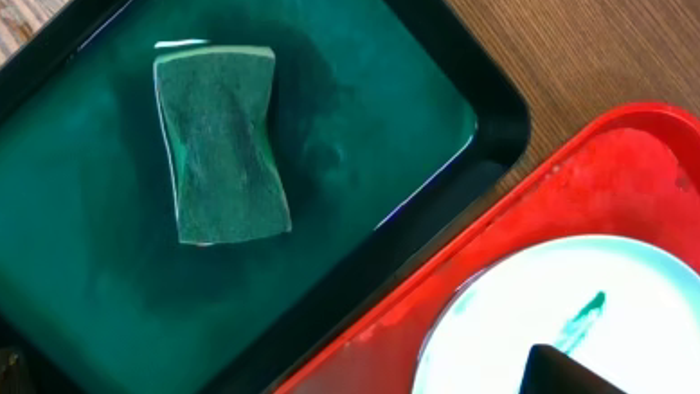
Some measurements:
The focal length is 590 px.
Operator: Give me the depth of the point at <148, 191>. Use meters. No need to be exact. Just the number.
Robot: 0.28
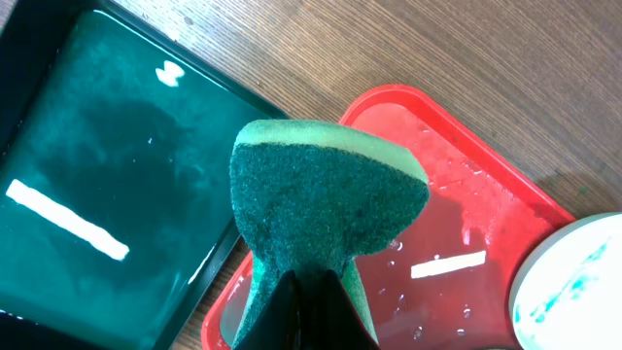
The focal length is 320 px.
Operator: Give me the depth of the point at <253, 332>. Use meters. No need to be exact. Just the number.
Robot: 0.06
